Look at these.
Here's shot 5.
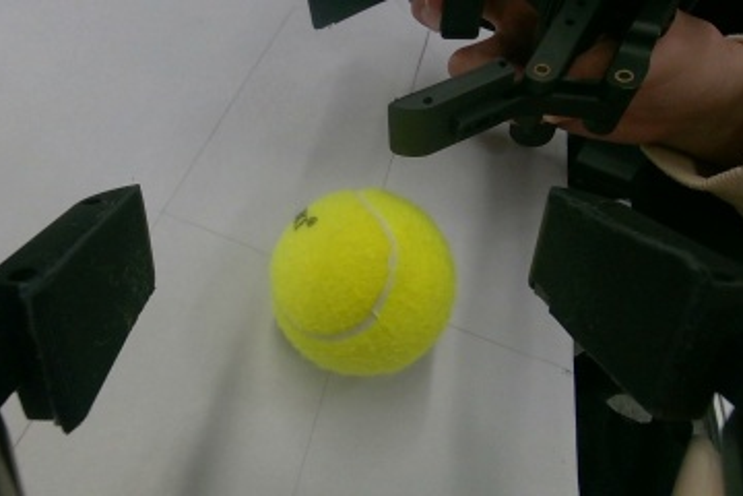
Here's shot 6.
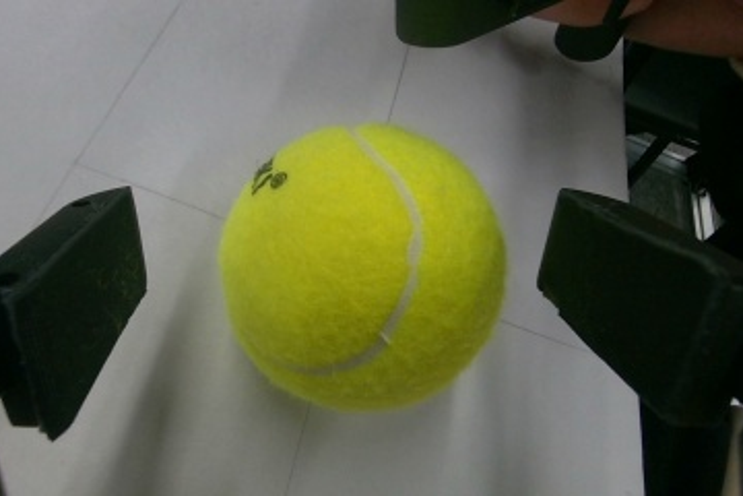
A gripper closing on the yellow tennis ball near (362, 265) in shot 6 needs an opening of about six centimetres.
